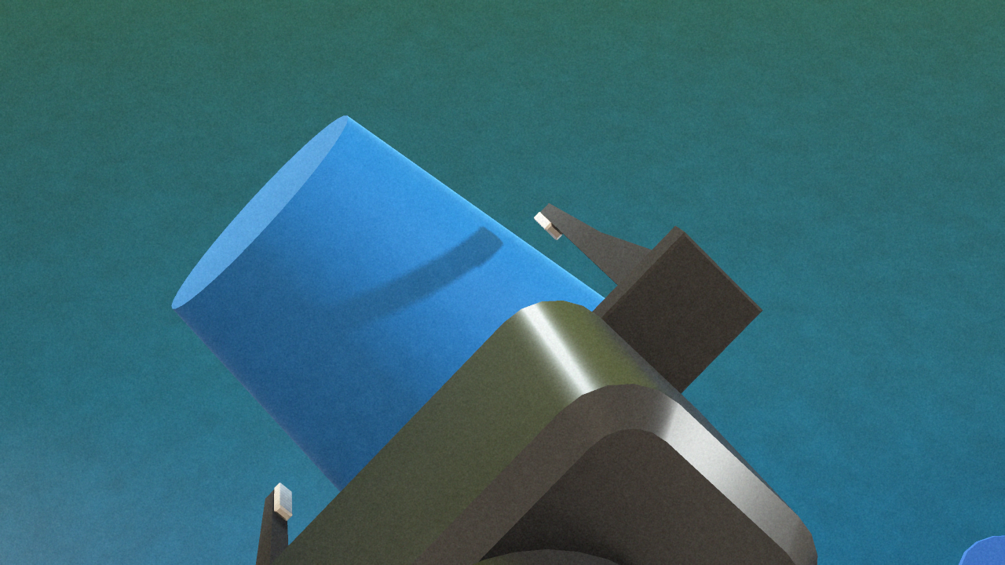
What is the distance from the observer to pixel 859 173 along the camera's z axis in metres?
2.468

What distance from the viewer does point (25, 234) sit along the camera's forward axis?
7.523 ft

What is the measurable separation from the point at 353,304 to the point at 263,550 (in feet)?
0.190

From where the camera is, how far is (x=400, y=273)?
0.918ft

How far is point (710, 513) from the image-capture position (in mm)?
158

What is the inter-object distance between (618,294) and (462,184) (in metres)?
2.231

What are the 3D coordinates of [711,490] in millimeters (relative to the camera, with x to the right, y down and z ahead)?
(26, 26, 157)

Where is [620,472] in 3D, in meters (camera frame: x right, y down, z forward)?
(0.015, 0.024, 0.155)

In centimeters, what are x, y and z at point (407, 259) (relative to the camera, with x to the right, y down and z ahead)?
(-2.2, -0.5, 28.1)

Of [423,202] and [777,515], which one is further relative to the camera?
[423,202]

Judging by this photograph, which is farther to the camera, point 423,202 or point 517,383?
point 423,202

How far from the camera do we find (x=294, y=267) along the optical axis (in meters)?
0.275

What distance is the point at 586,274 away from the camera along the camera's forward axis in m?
2.219

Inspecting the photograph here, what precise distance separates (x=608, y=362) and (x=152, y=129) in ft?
8.299

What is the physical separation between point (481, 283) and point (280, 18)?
2768mm

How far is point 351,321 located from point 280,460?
1646 millimetres

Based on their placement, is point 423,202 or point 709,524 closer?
point 709,524

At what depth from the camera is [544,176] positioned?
8.038 feet

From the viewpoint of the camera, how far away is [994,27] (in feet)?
9.624

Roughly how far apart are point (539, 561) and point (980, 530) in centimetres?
179.9

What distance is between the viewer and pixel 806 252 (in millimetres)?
2273
